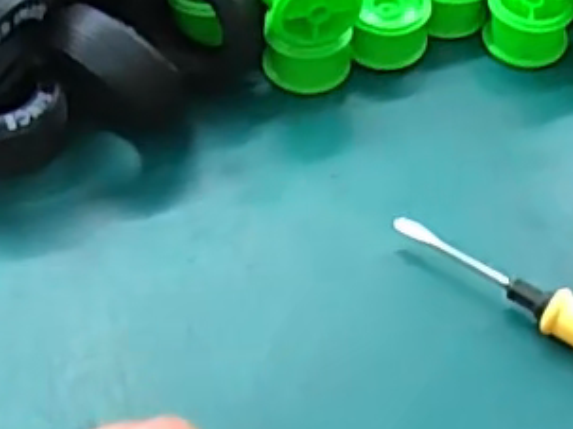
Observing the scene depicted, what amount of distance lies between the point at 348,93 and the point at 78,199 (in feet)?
0.362

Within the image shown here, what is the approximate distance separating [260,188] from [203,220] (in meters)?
0.024

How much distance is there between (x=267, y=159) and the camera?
15.24 inches

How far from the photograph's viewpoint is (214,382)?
1.085 feet

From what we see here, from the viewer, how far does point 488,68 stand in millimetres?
415

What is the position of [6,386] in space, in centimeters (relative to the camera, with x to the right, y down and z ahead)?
(-8.6, 5.3, 33.1)

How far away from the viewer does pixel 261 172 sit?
382mm

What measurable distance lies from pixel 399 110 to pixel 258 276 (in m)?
0.095

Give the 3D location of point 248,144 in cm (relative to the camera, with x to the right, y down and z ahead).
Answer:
(-1.4, -2.6, 39.3)

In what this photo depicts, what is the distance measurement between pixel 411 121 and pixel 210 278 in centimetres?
10.1

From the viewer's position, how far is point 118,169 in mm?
389

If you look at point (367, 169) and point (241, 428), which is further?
point (367, 169)

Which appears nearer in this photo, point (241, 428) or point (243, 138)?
point (241, 428)

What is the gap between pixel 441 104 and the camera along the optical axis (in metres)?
0.402

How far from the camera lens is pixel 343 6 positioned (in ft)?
1.247

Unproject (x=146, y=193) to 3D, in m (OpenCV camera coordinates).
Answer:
(-0.049, -0.007, 0.380)

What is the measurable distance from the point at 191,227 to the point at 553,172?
0.131m

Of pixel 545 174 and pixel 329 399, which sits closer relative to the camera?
pixel 329 399

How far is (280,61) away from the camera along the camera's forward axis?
0.405 m

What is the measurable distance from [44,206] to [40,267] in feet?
0.086

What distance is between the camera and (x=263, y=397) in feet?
1.078
